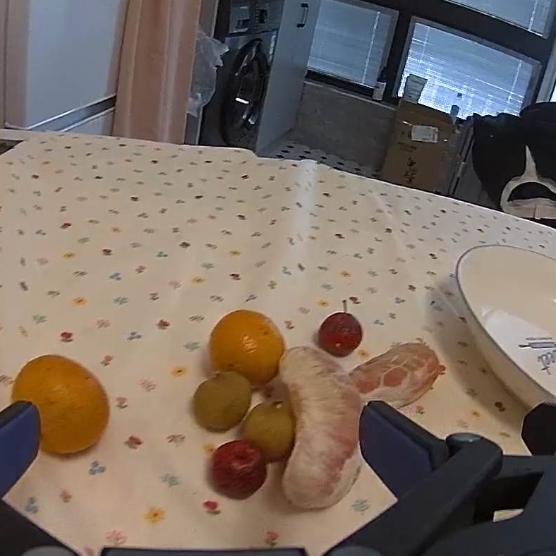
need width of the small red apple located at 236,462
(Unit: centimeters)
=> Around 2.3 cm
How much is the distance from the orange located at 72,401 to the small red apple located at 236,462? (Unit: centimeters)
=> Around 7.2 cm
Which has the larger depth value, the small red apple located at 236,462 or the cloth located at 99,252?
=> The cloth
